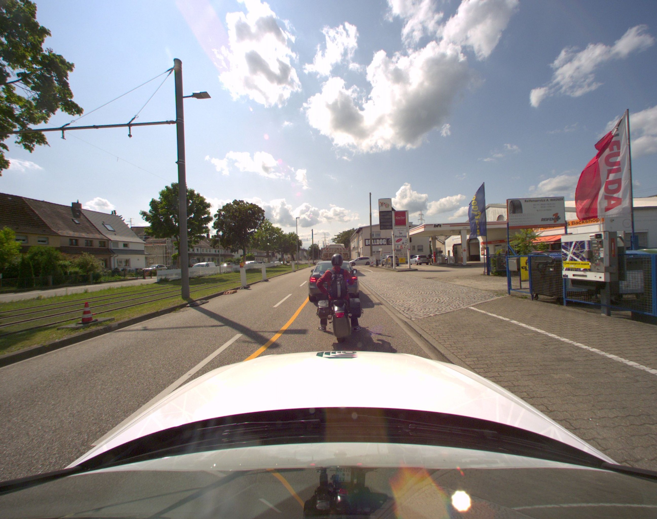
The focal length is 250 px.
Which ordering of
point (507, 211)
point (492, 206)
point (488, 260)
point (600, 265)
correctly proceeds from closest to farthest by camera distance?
point (600, 265) < point (507, 211) < point (488, 260) < point (492, 206)

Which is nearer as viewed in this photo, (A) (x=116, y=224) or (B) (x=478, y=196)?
(B) (x=478, y=196)

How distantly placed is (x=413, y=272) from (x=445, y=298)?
14.0 metres

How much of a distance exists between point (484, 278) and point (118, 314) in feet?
54.6

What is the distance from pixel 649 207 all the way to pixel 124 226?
66278mm

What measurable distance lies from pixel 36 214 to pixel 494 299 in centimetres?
4712

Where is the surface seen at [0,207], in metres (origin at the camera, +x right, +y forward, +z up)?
(-36.33, 26.82, 5.46)

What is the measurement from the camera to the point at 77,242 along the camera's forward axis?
106 ft

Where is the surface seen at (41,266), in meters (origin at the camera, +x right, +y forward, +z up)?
(-25.84, 21.82, -0.74)

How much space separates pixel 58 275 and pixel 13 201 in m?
18.2

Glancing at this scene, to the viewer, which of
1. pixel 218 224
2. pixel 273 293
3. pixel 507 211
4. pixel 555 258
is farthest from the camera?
pixel 218 224

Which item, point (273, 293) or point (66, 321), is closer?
point (66, 321)

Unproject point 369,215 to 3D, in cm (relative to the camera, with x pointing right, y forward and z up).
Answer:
(551, 3673, 624)

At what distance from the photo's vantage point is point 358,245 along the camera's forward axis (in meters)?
59.4

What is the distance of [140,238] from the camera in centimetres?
4862

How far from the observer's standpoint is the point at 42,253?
22326 millimetres

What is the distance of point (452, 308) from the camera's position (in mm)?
6776

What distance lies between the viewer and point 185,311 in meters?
8.20

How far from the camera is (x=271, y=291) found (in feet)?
40.2

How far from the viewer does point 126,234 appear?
41637 millimetres

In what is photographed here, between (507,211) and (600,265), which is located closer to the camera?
(600,265)

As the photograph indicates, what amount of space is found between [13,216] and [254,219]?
88.0 feet

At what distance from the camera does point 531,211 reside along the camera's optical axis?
8.23 m
